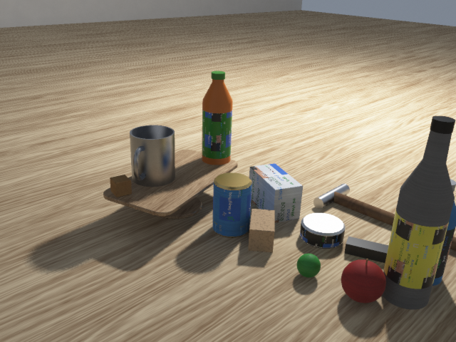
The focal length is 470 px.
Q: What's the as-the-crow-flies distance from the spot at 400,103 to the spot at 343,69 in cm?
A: 67.7 cm.
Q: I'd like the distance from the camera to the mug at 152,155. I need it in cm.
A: 91.7 cm.
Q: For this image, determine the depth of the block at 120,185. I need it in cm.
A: 89.0 cm.
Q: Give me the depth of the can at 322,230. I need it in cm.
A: 88.4 cm.
